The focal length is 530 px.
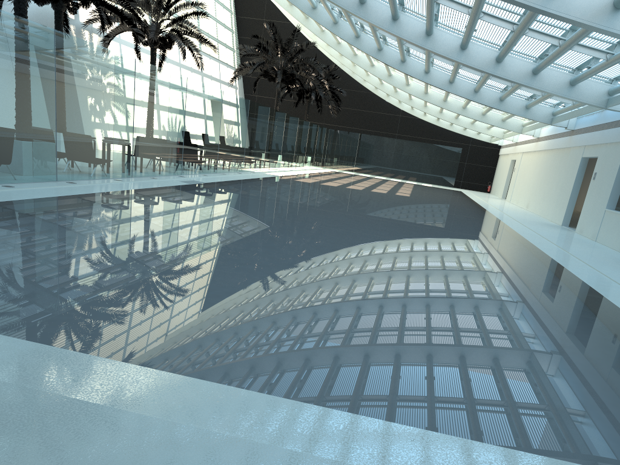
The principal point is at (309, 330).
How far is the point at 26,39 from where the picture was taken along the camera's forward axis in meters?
8.82

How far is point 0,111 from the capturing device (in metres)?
8.60

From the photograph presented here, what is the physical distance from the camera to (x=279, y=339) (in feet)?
13.0

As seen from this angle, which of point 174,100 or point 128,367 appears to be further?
point 174,100

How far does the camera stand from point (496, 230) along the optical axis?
543 inches

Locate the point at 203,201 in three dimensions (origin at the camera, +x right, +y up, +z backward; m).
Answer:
(-2.20, 2.65, -10.88)

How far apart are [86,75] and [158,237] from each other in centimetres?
584

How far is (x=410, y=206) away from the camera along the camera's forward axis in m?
17.4

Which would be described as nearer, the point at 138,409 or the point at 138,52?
the point at 138,409

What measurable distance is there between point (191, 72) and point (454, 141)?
18.2 metres

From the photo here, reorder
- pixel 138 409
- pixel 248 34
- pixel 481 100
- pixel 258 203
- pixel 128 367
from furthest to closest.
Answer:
1. pixel 248 34
2. pixel 481 100
3. pixel 258 203
4. pixel 128 367
5. pixel 138 409

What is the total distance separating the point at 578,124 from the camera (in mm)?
18399

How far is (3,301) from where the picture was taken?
390 centimetres

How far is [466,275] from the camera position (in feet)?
24.2

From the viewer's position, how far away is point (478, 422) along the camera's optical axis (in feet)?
10.3

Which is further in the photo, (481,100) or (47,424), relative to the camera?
(481,100)

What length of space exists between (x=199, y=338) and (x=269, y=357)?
55cm

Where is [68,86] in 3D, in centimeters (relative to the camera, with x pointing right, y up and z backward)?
(-460, 464, -1004)

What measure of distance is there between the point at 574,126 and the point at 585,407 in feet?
61.3

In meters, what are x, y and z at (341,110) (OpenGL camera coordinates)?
(2.23, 15.75, -37.75)

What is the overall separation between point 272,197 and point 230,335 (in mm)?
10387

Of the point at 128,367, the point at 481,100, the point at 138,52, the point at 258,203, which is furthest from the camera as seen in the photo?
the point at 138,52

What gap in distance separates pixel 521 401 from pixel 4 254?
4.76 meters
